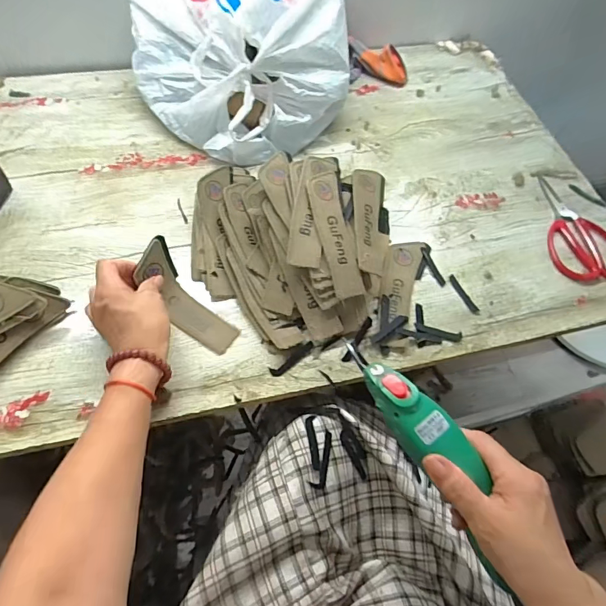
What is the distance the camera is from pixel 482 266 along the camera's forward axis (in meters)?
0.541

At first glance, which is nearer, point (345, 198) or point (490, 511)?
point (490, 511)

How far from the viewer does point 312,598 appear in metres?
0.361

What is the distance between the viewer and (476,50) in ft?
2.655

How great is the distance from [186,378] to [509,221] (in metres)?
0.481

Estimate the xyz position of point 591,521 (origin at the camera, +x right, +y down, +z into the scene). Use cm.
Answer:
(50.6, 38.3, 72.8)

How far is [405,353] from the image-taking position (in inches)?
18.56

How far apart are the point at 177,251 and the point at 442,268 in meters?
0.339

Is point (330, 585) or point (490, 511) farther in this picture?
point (330, 585)

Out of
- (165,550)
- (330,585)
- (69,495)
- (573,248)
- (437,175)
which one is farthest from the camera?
(165,550)

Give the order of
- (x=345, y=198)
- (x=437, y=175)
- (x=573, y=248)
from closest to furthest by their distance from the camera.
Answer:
(x=345, y=198) < (x=573, y=248) < (x=437, y=175)

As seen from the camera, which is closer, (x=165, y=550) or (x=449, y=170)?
(x=449, y=170)

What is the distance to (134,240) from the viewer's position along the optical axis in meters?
0.522

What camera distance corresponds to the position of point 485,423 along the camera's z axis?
2.748 ft

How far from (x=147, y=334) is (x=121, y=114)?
1.430 feet

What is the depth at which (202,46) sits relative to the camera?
0.555 metres

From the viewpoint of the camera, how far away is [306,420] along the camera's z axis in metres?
0.442

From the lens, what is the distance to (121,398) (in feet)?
1.143

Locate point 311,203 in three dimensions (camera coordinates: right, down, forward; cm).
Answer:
(0.9, -11.2, 46.7)

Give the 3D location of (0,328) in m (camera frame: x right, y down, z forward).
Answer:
(-0.304, 0.025, 0.416)

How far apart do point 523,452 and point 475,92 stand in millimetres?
693

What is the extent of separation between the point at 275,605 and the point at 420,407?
0.705 feet

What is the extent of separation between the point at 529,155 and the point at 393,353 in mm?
434
